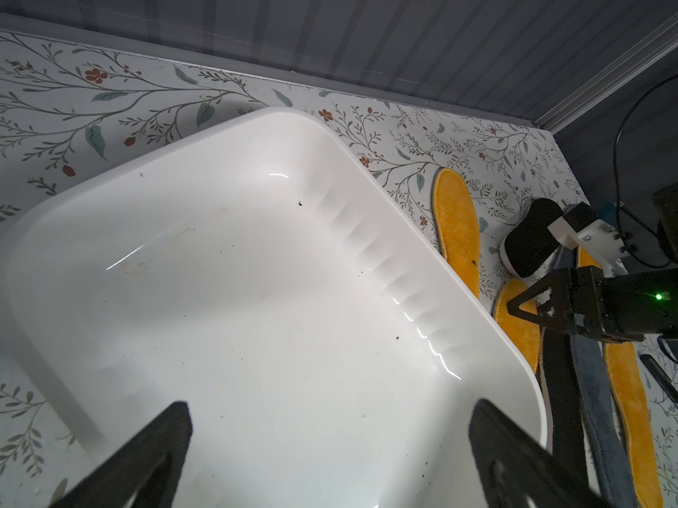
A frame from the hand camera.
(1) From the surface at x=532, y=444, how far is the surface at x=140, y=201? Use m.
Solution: It's about 0.227 m.
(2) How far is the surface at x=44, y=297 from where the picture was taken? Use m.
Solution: Looks like 0.149 m.
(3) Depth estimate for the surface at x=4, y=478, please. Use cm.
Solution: Close to 15.2 cm.
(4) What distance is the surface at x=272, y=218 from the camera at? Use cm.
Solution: I'd say 27.9 cm.
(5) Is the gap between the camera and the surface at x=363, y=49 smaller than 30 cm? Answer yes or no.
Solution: no
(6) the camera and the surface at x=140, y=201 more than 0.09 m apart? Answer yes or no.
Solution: yes
